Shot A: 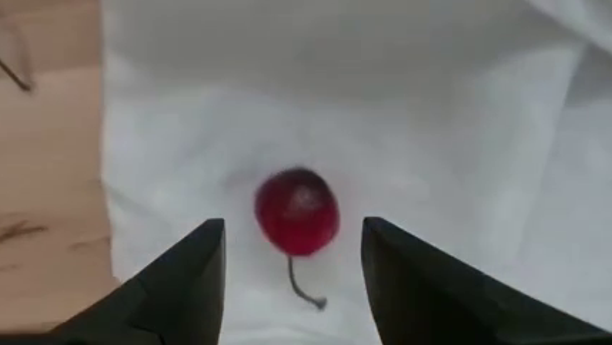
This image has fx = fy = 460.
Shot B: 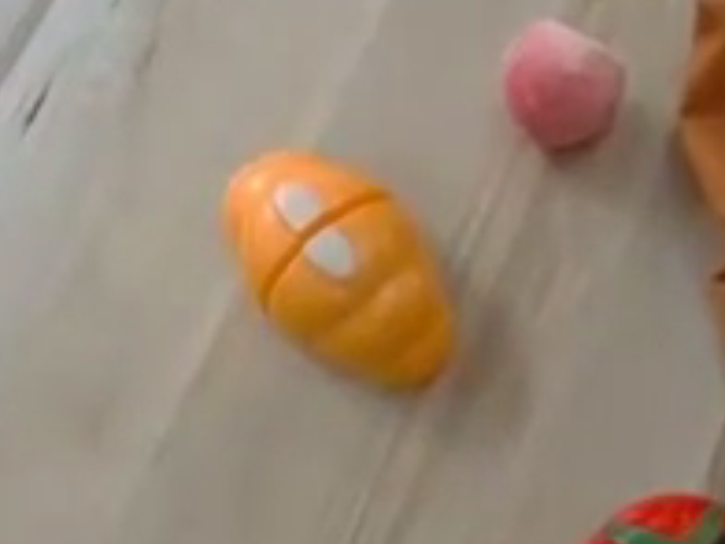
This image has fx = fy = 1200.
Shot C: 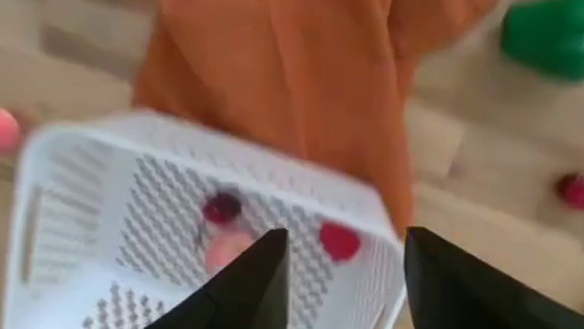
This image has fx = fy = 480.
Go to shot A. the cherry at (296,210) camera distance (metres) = 0.123
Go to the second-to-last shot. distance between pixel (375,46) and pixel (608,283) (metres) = 0.097
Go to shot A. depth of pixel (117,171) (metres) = 0.130
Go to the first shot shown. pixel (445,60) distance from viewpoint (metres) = 0.122
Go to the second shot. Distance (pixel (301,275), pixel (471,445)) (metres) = 0.061
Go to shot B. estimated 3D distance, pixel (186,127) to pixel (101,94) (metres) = 0.026
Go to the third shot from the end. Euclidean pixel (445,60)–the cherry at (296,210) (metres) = 0.054
